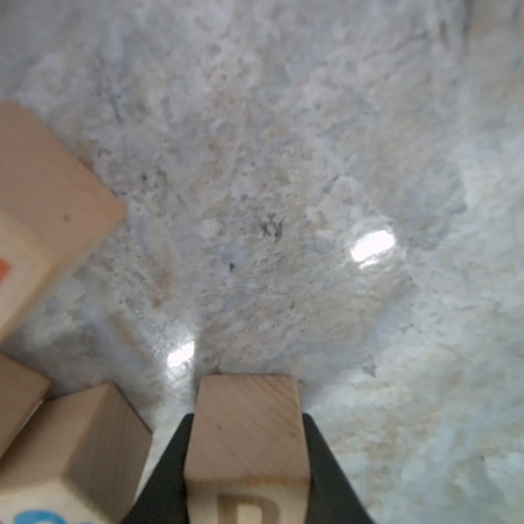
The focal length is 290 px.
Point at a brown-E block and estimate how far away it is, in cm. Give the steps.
Location: (247, 463)
Edges: (187, 449), (306, 449)
Size in pixels = 306 - 187 = 119 px
Real size: about 3.0 cm
Distance = focal length * real size / size in pixels = 290 * 3.0 / 119 = 7.3 cm
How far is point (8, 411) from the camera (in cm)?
8.2
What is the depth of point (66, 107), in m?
0.063
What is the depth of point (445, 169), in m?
0.067
